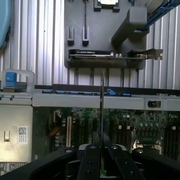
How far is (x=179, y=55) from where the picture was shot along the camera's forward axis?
39.9 cm

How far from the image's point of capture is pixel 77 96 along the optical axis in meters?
0.205

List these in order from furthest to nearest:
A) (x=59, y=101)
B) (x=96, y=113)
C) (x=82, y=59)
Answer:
(x=96, y=113) → (x=82, y=59) → (x=59, y=101)

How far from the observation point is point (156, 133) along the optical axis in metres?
0.365

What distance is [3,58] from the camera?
0.359 m

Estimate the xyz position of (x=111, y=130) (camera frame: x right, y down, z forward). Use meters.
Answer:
(0.052, 0.099, 0.361)

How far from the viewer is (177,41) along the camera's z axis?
0.398 meters

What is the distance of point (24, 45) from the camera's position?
36.3 centimetres

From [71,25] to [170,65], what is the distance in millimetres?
278

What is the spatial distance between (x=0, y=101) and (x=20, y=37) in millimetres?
225

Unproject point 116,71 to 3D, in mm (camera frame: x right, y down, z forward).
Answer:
(68, -48, 385)

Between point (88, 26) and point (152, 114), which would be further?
point (152, 114)

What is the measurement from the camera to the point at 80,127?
0.358 metres

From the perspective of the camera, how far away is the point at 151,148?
14.61 inches

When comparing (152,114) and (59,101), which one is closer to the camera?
(59,101)

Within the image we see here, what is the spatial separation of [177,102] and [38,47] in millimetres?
323

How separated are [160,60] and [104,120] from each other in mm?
218
